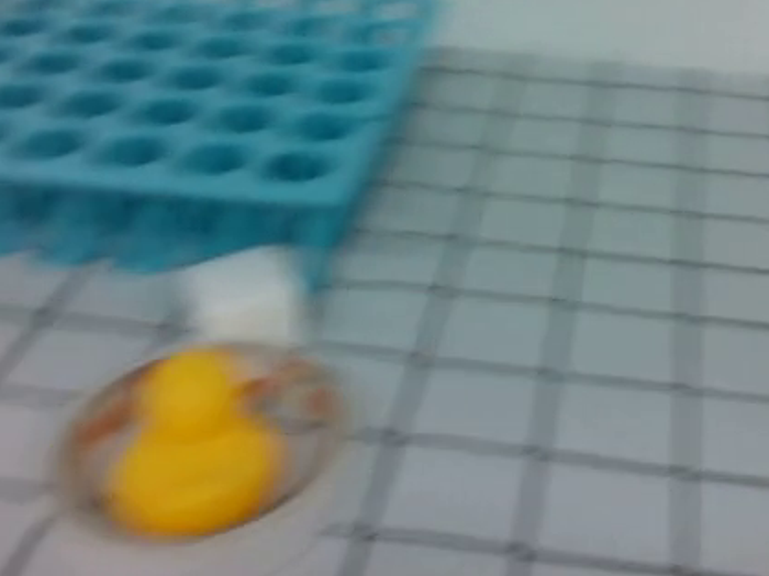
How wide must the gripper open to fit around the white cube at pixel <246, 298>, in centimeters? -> It's about 4.0cm across.
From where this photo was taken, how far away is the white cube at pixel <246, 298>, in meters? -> Maybe 0.375m.
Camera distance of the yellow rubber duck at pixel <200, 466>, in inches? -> Maybe 12.3in.
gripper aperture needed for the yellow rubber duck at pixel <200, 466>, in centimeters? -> 4.3cm or so.
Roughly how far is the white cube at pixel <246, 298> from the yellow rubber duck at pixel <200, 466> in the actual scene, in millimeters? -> It's about 75mm.
